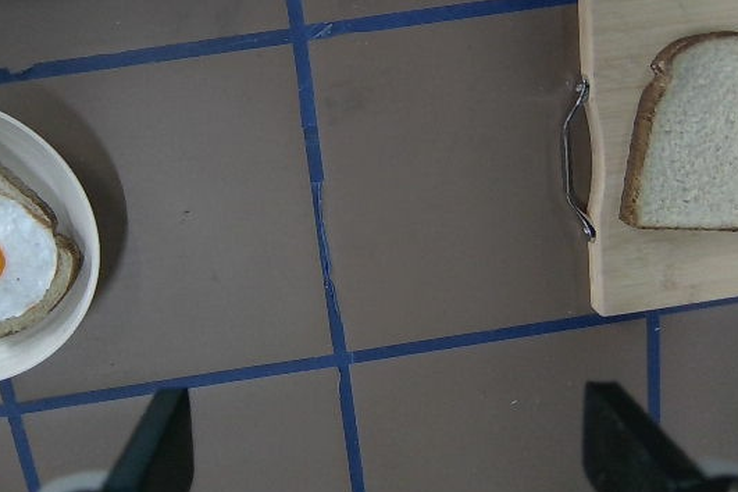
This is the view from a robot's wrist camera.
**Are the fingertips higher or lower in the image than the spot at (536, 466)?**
higher

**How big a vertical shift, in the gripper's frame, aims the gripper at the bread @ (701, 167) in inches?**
up by 1.0

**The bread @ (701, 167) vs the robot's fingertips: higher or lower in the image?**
higher

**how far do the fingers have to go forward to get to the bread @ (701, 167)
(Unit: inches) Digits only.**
11.1

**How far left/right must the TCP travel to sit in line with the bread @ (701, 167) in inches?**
right by 9.3

